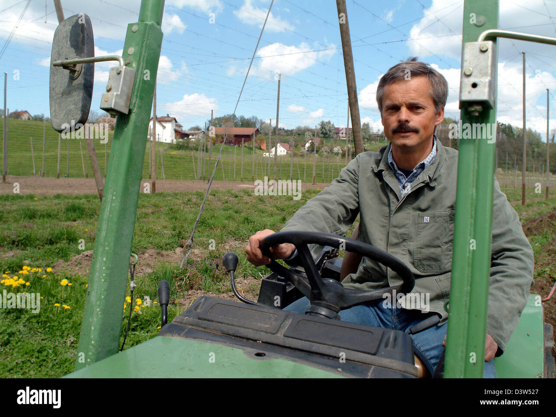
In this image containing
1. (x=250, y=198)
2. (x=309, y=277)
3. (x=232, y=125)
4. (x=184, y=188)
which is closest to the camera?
(x=309, y=277)

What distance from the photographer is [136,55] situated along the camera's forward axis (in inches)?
51.6

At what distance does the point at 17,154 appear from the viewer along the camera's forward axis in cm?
3118

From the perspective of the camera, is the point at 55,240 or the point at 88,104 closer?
the point at 88,104

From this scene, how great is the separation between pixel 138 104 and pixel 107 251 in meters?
0.44

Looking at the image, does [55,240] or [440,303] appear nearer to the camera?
[440,303]

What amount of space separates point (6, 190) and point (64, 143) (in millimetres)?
28317

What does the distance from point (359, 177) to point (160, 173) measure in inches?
1058

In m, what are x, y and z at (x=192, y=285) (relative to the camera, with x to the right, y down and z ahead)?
(-0.86, 0.78, 4.47)

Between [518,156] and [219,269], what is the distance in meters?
35.4

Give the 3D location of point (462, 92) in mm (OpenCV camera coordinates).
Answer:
(383, -241, 922)

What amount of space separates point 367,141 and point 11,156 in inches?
1178

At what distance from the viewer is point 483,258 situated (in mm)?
915

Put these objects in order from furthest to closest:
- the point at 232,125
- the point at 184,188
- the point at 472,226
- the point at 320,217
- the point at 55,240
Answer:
the point at 184,188 > the point at 55,240 > the point at 232,125 > the point at 320,217 > the point at 472,226

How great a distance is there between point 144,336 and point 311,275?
2.11 meters

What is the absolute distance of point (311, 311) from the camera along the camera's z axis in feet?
5.25

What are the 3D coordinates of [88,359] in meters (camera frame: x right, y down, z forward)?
(-0.54, 0.43, 1.26)

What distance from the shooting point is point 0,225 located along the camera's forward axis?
668cm

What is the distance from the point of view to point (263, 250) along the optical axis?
1.77 meters

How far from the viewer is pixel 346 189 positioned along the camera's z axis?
2207 mm

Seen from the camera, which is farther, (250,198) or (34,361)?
(250,198)

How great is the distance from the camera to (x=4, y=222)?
690cm

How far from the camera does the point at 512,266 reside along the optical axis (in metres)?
1.59
